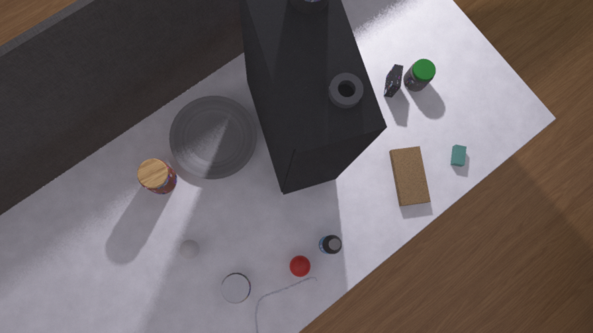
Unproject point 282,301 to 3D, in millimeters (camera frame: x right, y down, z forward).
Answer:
(-41, 392, 1253)

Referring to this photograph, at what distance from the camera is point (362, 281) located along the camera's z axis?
214.3cm

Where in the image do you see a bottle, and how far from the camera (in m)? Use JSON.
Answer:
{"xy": [330, 244], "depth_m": 1.156}

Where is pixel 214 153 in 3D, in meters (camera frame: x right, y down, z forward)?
(-0.251, -0.039, 1.318)

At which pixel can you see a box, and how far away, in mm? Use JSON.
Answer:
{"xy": [410, 176], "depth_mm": 1325}

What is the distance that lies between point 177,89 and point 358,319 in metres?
1.377

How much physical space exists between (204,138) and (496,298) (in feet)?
5.630

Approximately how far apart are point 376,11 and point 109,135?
100.4cm

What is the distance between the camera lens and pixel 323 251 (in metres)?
1.234

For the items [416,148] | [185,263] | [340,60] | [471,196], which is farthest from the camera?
[471,196]

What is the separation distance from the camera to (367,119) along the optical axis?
0.774 metres

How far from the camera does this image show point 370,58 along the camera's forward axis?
1.420 meters

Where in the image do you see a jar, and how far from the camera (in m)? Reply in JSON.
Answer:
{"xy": [157, 176], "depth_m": 1.173}

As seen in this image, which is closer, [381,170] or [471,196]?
[381,170]

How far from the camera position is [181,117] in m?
1.321

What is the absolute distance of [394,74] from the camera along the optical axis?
4.302 ft

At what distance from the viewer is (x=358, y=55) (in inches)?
31.36

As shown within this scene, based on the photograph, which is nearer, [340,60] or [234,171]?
[340,60]

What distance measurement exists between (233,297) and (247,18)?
0.752 m

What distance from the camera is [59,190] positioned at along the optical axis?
49.90 inches
